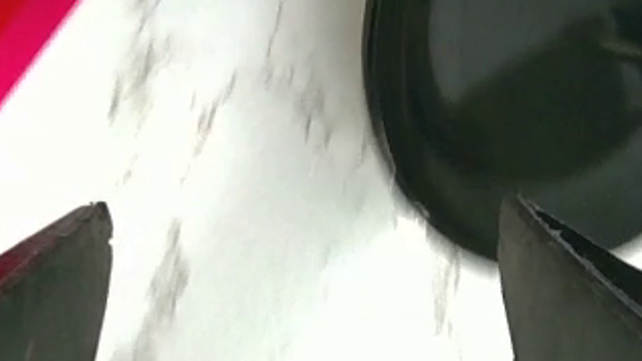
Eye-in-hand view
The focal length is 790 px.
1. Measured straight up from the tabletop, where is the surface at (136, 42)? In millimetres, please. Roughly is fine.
0mm.
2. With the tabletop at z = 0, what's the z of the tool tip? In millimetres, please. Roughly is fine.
75mm.
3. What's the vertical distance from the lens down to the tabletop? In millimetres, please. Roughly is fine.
200mm.
